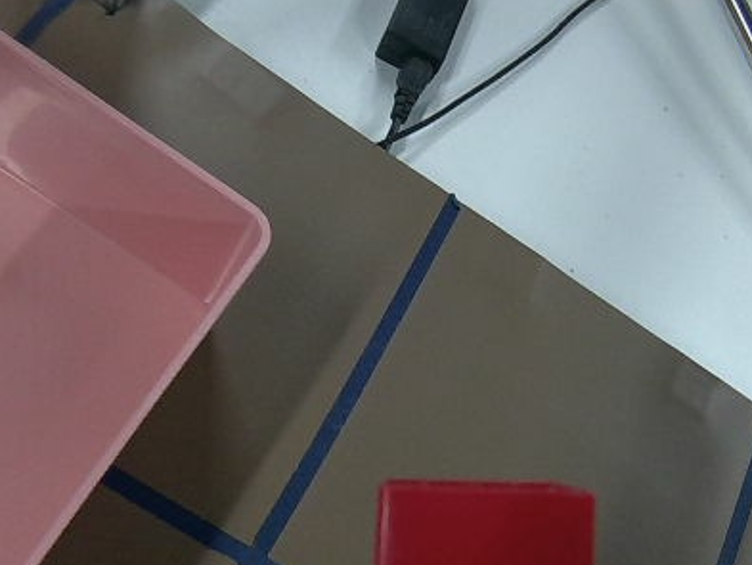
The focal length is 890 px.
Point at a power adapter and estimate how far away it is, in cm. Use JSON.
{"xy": [423, 23], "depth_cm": 61.7}
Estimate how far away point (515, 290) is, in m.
0.517
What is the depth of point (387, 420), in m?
0.467
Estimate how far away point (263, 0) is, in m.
0.613
